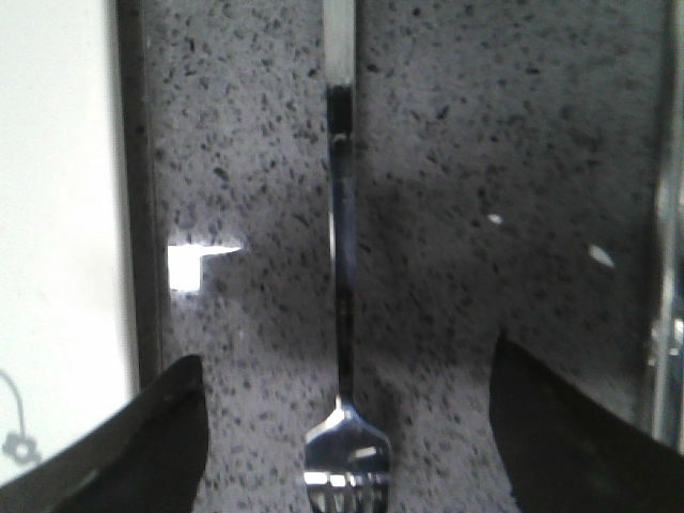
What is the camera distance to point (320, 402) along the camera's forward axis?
0.155 m

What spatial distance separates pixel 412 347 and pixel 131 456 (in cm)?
9.0

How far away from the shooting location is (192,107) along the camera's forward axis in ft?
0.458

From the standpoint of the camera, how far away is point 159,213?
0.477 ft

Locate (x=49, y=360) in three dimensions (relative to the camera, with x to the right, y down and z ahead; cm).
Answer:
(-8.4, 3.4, 15.3)

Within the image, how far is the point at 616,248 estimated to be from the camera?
143 millimetres

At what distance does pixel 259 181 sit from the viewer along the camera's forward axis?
14.3 cm

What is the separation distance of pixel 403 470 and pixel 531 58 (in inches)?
4.78

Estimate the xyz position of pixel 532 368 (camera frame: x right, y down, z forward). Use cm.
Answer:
(3.7, 2.3, 10.0)

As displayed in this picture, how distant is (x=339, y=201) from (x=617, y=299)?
0.081 metres

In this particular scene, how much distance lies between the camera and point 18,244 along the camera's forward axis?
0.482ft

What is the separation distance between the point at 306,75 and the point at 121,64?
0.048 metres

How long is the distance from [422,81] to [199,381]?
91 millimetres

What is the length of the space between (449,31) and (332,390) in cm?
10.3

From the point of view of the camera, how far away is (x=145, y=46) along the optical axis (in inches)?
5.39

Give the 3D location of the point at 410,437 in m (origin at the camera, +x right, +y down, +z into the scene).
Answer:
(0.021, 0.057, 0.157)

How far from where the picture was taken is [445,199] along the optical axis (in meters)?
0.142

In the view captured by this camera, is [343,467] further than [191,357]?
Yes

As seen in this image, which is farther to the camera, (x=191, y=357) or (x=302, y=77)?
(x=302, y=77)

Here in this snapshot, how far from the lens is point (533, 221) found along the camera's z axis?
0.143 metres
